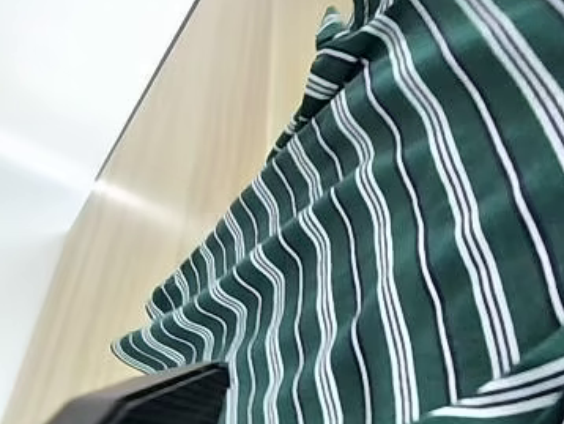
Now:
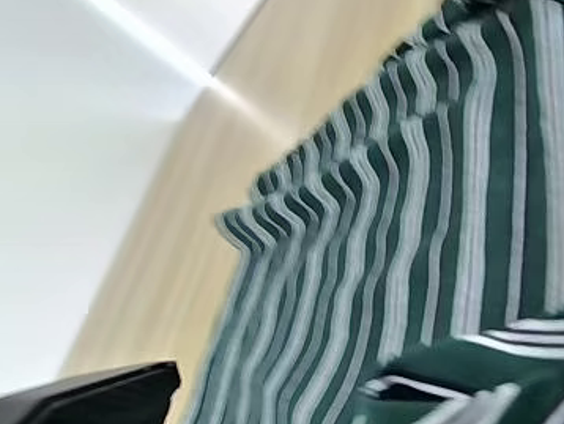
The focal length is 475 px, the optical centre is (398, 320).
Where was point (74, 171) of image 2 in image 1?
out of view
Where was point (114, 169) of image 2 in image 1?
[4, 295]
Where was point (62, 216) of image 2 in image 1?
out of view
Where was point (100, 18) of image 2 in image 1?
out of view
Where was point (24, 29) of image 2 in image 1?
out of view
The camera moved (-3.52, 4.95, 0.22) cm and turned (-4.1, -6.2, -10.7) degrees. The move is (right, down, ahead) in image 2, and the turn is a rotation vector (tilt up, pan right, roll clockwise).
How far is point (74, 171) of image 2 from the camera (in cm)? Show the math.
Match in image 1: out of view, so can't triangulate
Estimated depth ~ 72.8 cm
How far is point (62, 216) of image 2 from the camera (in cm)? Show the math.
Match in image 1: out of view, so can't triangulate
Estimated depth ~ 70.6 cm
